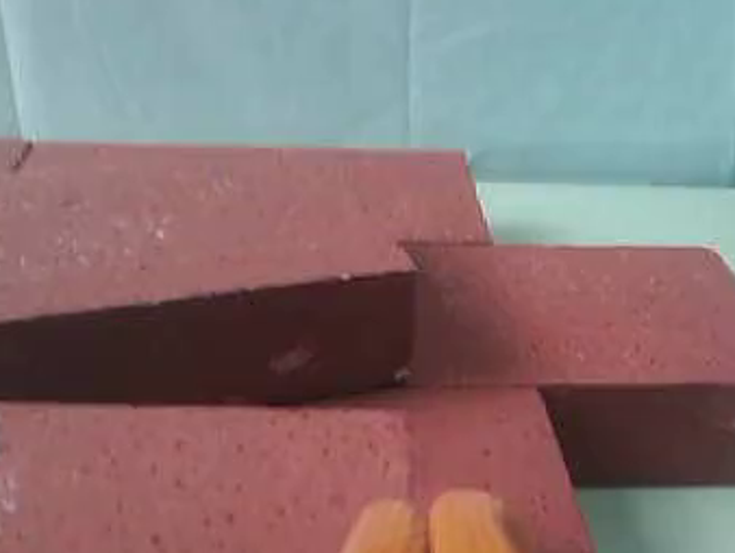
Depth reading at the surface at x=564, y=325?
(A) 44.6 cm (B) 86.8 cm
-> (A)
Judging from the image, how far is the surface at x=240, y=288 from the surface at x=614, y=179?
(A) 16.9 cm (B) 26.3 cm (C) 63.8 cm (D) 40.9 cm
-> (D)
In this picture, how far from the camera is the surface at x=583, y=146?
(A) 199.6 cm (B) 118.3 cm (C) 70.1 cm (D) 41.5 cm
-> (C)
does the surface at x=614, y=179 sit further than 40 cm away from the lens
(A) No (B) Yes
-> (B)
Depth reading at the surface at x=581, y=329?
(A) 22.0 cm (B) 10.9 cm (C) 44.3 cm (D) 89.3 cm
-> (C)
Between the surface at x=581, y=329 and the surface at x=649, y=382, what's the distance?
(A) 4.2 cm (B) 0.6 cm (C) 1.1 cm (D) 2.2 cm
-> (A)
Depth to the surface at x=588, y=160, please.
(A) 248.2 cm (B) 163.1 cm (C) 70.5 cm (D) 107.2 cm
-> (C)
